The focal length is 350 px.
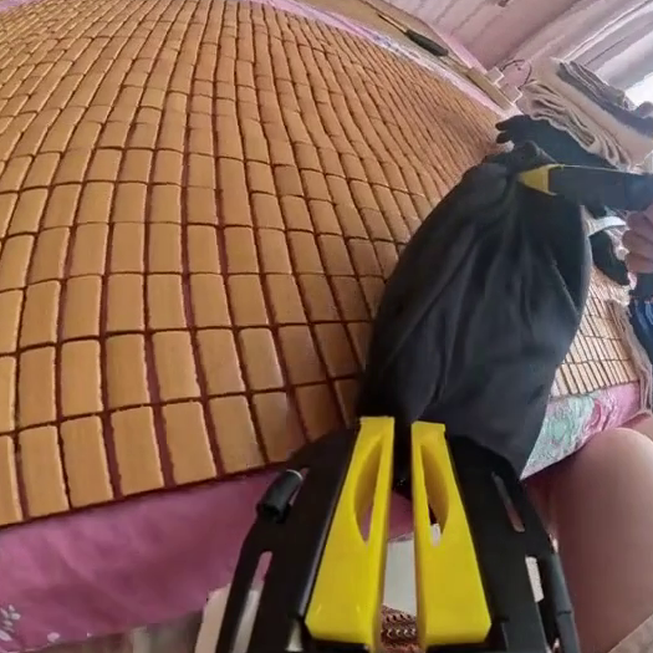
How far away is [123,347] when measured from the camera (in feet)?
0.643

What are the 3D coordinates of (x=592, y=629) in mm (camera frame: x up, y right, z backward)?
(-289, 252, -183)

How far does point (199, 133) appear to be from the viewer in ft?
1.050

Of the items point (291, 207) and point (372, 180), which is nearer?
point (291, 207)

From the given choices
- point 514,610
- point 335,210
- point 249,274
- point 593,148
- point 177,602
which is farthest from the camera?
point 593,148

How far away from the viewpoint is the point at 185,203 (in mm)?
270

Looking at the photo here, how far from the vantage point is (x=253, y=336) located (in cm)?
23.5

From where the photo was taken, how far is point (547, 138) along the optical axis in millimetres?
636

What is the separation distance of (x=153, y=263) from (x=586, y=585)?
0.509 m

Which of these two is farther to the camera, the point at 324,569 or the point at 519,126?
the point at 519,126

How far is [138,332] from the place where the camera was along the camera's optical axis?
0.205 meters

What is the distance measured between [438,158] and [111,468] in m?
0.576

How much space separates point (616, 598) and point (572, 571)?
0.079 metres

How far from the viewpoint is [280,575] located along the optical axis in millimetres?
62

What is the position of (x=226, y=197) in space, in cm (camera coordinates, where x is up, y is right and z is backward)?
(10.9, -8.5, -29.0)

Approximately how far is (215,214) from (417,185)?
0.888 ft

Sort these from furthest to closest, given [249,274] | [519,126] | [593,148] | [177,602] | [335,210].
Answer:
[519,126]
[593,148]
[335,210]
[249,274]
[177,602]

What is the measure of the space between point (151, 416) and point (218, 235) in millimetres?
143

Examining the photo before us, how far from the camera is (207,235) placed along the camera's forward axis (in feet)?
0.863

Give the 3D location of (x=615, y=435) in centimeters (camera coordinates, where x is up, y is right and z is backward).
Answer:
(-14.3, 42.4, -38.1)

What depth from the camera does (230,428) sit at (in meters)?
0.198

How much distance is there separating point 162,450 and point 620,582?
430 mm
